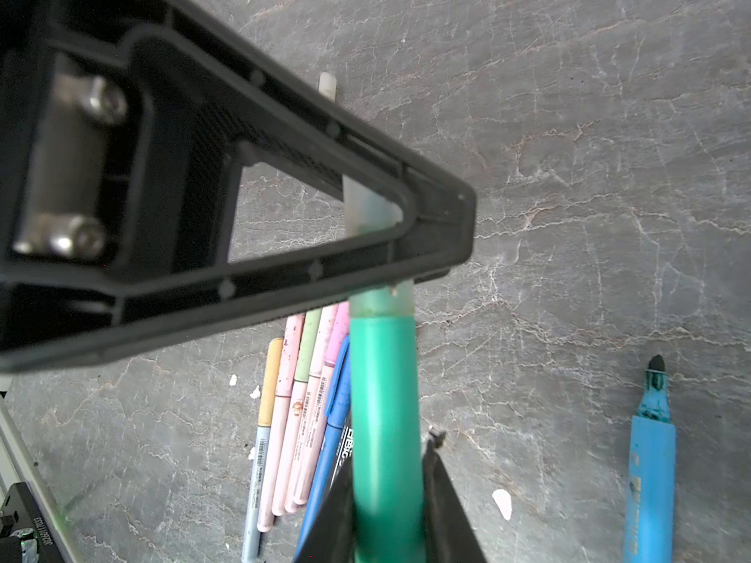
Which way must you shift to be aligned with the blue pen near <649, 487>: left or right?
right
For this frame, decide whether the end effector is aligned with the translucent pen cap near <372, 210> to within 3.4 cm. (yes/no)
no
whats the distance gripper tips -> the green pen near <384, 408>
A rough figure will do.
3 cm
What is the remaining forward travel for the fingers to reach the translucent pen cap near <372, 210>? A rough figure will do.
1 cm
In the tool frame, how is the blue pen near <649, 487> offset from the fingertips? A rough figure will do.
right by 10 cm, down by 4 cm, forward by 2 cm
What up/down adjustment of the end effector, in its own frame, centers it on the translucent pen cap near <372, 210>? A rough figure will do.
up by 7 cm
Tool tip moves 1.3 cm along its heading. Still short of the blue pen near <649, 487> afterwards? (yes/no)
yes
